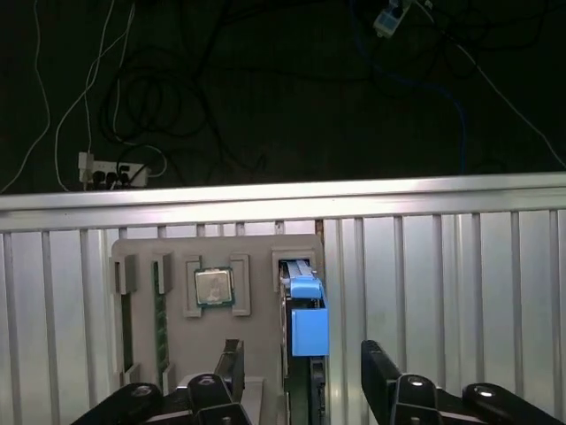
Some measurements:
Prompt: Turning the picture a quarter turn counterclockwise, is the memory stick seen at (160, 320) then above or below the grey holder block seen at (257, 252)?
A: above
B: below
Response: B: below

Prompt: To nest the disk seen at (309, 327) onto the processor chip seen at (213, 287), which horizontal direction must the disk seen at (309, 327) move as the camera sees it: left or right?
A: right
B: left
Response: B: left

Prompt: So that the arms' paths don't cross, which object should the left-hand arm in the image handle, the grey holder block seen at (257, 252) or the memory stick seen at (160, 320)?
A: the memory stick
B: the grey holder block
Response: A: the memory stick

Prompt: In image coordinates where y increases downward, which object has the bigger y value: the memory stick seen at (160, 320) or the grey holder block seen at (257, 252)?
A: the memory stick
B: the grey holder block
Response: A: the memory stick

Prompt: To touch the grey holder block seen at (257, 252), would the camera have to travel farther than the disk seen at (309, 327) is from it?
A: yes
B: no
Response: A: yes

